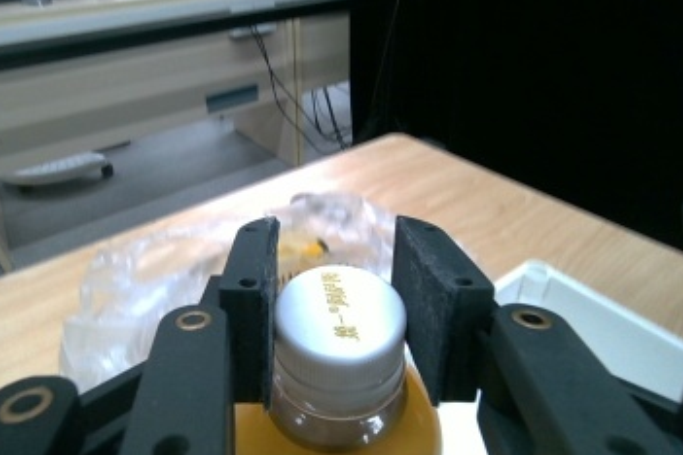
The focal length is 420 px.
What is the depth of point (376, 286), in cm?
9.4
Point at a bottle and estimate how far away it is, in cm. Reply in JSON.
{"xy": [353, 411], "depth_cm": 8.4}
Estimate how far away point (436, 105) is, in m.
1.584
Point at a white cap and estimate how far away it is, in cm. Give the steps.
Location: (339, 310)
Edges: (341, 267), (341, 411)
Span in pixels = 411 - 267 = 144 px
True span ≈ 3.1 cm
Depth = focal length × true span / span in pixels = 420 × 3.1 / 144 = 9.0 cm
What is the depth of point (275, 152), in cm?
195.2
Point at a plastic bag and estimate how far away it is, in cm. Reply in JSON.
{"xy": [150, 271], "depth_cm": 36.8}
